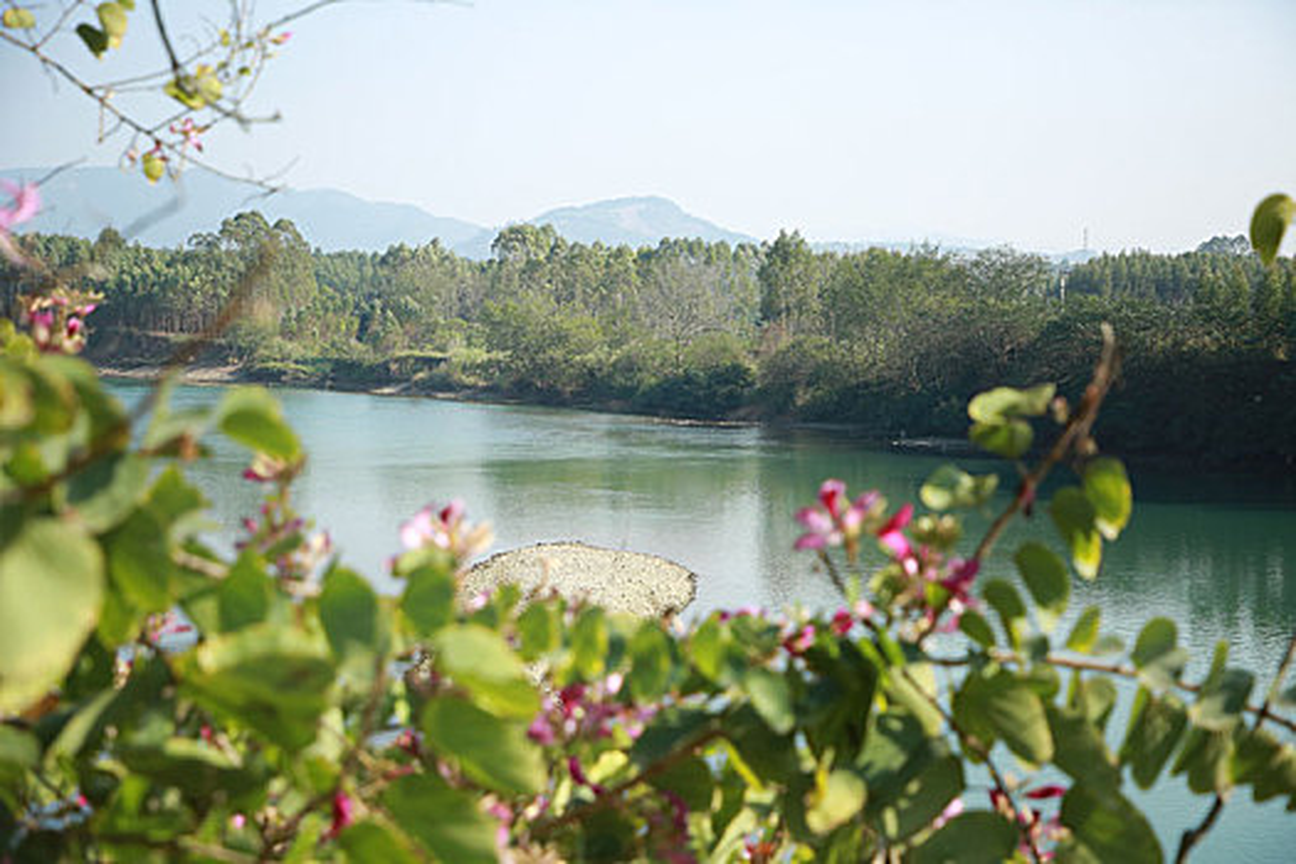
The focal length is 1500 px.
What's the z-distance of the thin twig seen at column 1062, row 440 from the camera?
1.61 metres
